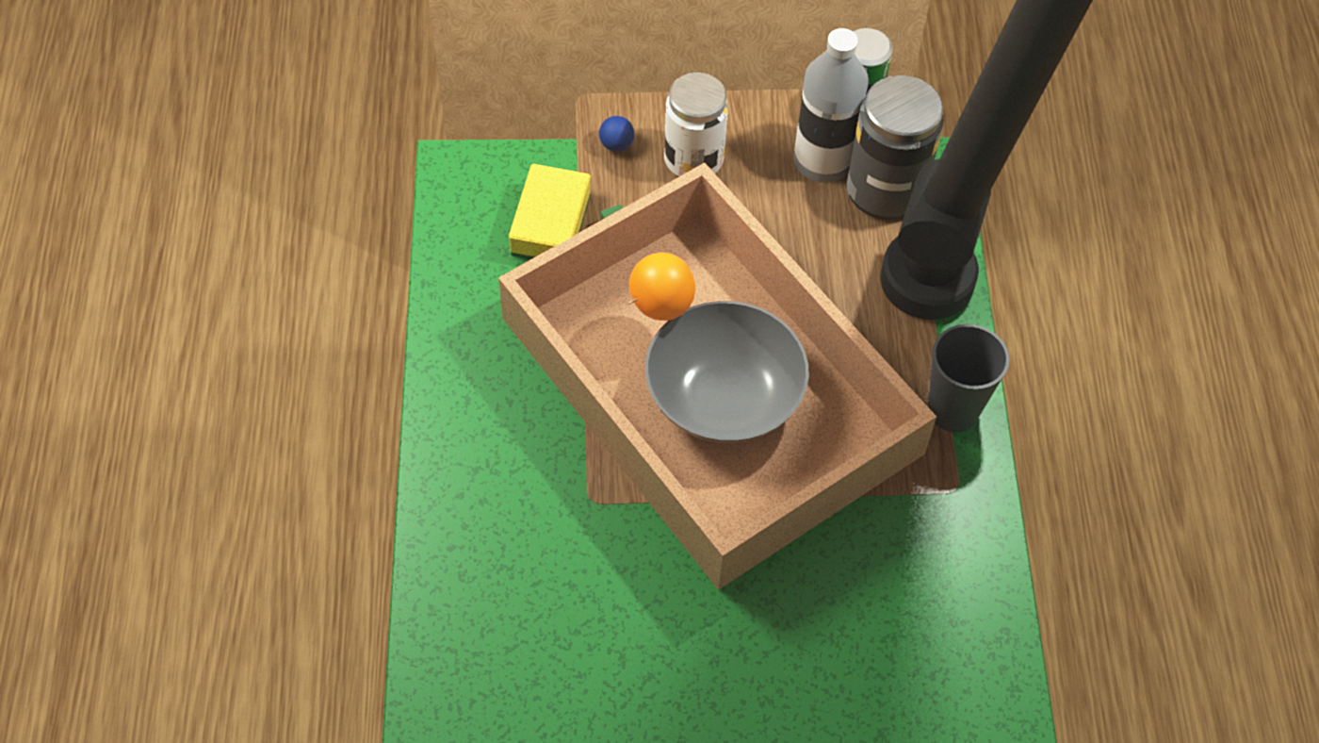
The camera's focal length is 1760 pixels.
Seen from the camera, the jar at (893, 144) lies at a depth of 1.82 m.
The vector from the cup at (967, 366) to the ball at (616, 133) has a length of 0.47 m.
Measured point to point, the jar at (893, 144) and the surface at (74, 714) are 1.40 m apart.
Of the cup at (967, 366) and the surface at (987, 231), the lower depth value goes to the cup at (967, 366).
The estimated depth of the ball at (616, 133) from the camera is 1.94 m.
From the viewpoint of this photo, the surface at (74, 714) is 2.43 m away.
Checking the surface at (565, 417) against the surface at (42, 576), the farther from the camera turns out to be the surface at (42, 576).
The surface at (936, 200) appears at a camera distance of 1.73 m.
